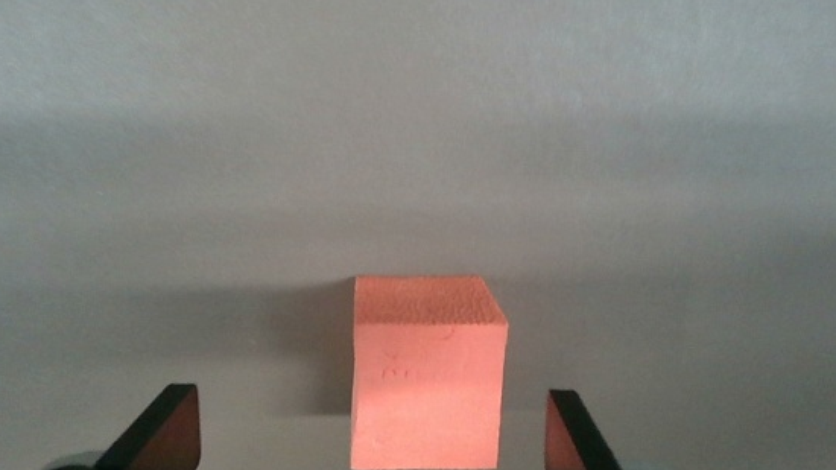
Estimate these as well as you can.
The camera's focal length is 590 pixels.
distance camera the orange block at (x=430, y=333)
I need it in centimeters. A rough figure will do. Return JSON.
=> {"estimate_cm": 22}
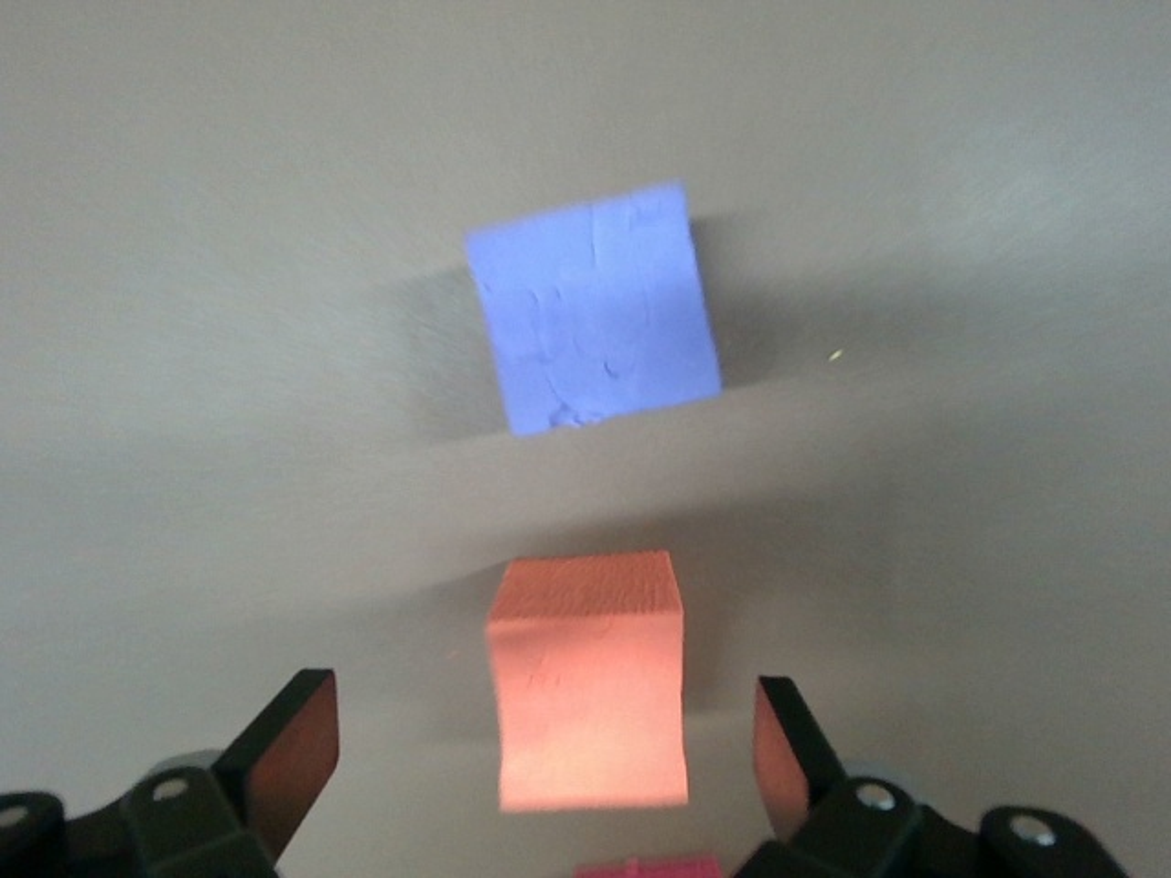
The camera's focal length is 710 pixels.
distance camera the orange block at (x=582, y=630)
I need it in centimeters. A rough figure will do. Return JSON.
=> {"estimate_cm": 20}
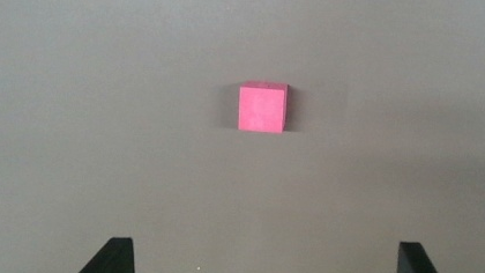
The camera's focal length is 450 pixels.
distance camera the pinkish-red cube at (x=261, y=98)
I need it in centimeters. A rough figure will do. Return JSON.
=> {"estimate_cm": 60}
